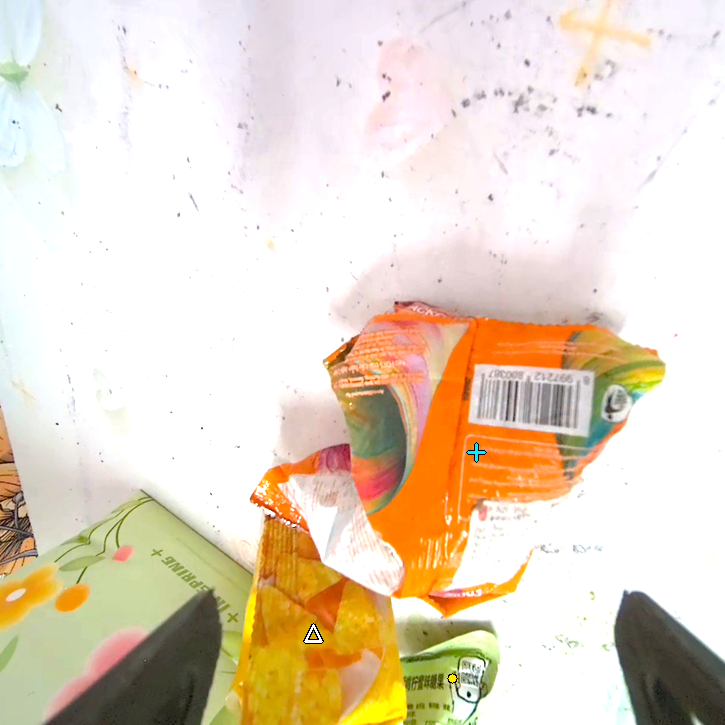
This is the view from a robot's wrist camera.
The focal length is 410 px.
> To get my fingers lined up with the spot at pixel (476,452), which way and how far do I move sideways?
0.8 inches to the right or so.
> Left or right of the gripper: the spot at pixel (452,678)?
My answer: right.
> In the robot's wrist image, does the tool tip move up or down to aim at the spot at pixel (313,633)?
It's down.
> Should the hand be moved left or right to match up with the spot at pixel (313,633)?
Left.
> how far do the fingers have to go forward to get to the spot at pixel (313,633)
Around 1.9 inches forward.
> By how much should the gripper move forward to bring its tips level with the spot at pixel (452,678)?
Looks like 2.5 inches.
